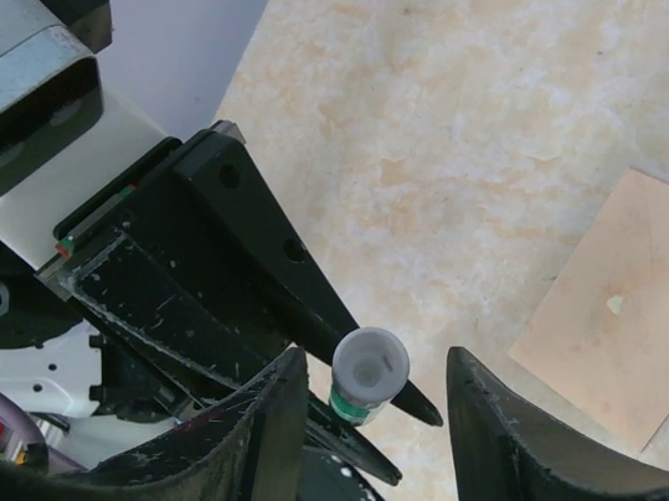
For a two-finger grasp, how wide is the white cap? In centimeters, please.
2
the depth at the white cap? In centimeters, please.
14
